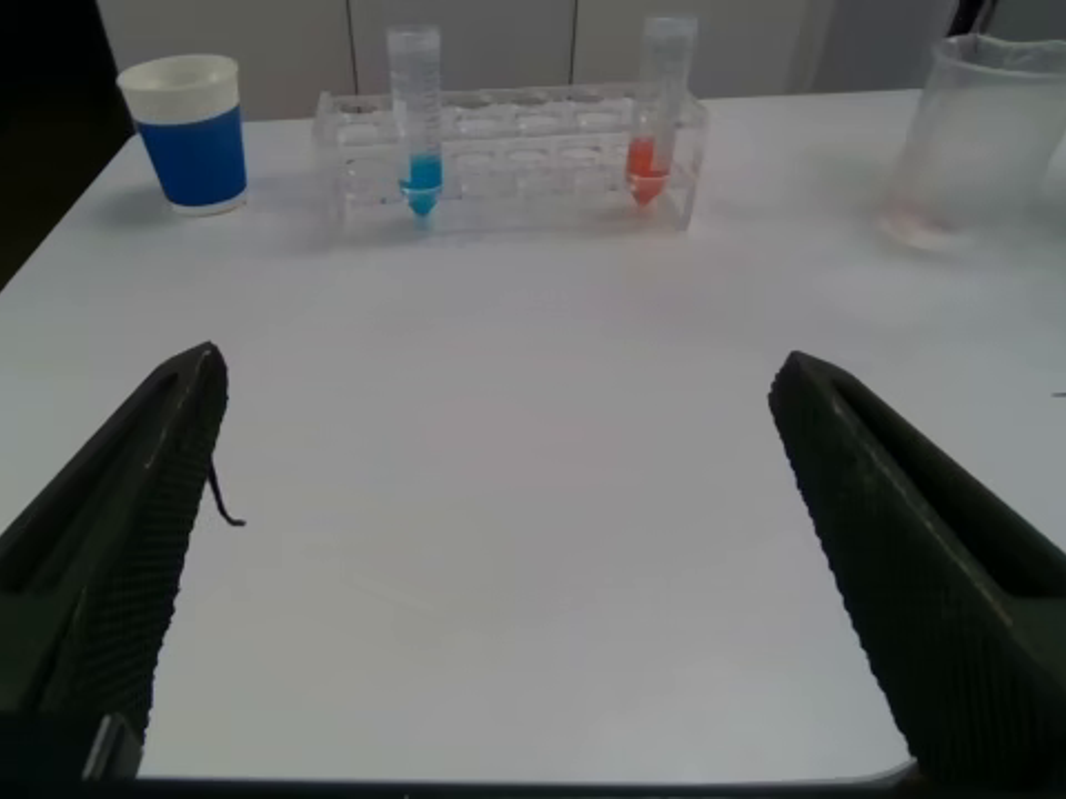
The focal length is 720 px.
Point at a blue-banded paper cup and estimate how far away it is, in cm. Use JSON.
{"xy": [180, 89], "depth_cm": 44.4}
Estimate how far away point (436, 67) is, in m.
0.422
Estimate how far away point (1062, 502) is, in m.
0.284
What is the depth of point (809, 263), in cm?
43.0
